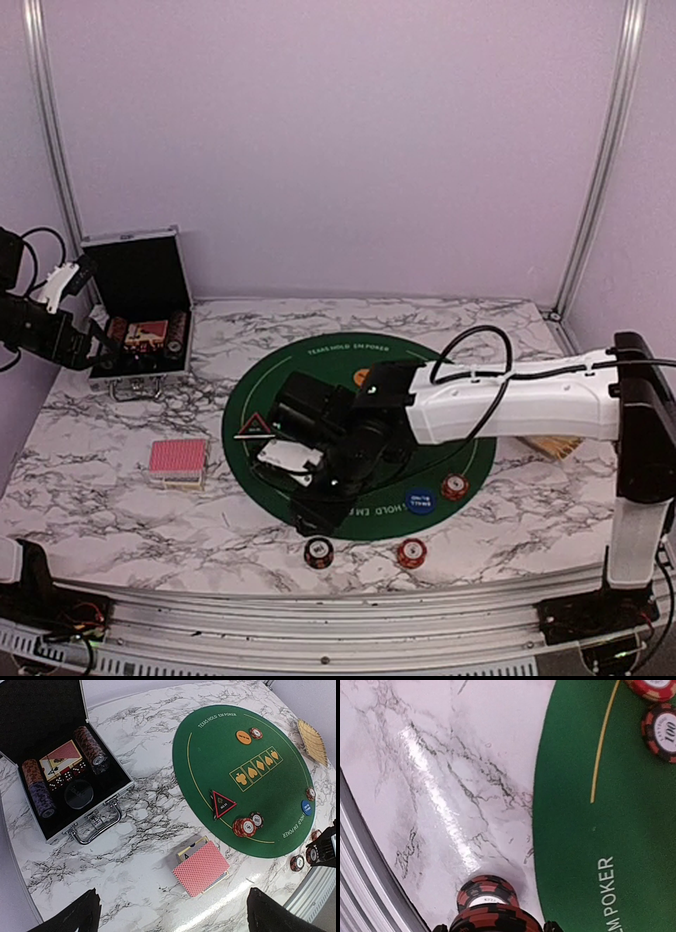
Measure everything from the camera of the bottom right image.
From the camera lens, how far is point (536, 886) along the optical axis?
0.509 feet

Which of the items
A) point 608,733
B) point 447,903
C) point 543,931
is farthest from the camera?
point 447,903

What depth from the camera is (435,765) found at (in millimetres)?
150

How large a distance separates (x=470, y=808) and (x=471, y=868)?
4.1cm

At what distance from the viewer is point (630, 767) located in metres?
0.140

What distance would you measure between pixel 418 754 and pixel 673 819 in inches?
7.15

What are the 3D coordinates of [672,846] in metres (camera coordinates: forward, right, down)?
(0.143, 0.119, 0.028)

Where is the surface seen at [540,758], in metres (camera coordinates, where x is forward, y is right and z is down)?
(0.144, 0.020, -0.029)

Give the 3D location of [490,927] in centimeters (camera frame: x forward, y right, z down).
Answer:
(7.5, -0.6, 4.2)

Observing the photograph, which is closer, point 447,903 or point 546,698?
point 546,698

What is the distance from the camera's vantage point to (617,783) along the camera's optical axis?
0.142 m

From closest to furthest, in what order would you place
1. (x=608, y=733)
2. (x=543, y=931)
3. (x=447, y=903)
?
(x=543, y=931) < (x=608, y=733) < (x=447, y=903)

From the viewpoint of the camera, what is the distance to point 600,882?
0.491 ft

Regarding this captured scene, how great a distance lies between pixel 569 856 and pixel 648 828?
59mm

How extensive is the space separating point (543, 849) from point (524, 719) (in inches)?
3.27

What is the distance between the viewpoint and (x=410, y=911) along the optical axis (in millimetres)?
168

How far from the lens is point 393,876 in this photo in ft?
0.542

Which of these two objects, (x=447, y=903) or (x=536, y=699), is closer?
(x=536, y=699)

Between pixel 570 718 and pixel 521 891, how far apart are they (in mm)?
118

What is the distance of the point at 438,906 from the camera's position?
0.534ft

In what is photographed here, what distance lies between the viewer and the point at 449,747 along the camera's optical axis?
0.148m

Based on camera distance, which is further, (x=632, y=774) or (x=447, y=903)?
(x=447, y=903)

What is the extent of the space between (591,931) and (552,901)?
0.042 metres
